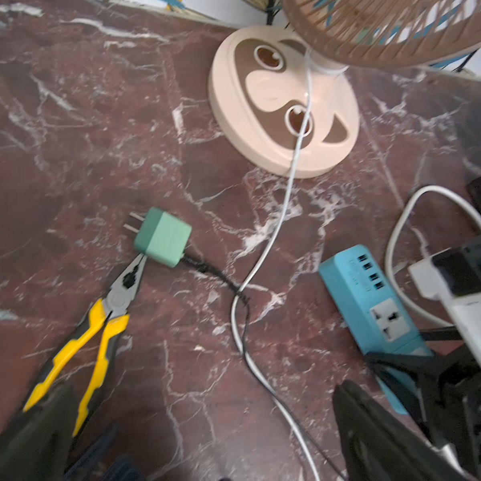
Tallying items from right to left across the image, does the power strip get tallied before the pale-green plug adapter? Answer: Yes.
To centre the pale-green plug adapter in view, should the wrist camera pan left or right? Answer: Left.
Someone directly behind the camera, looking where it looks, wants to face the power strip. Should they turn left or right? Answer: Right.
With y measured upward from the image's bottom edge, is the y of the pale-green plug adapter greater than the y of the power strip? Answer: Yes.
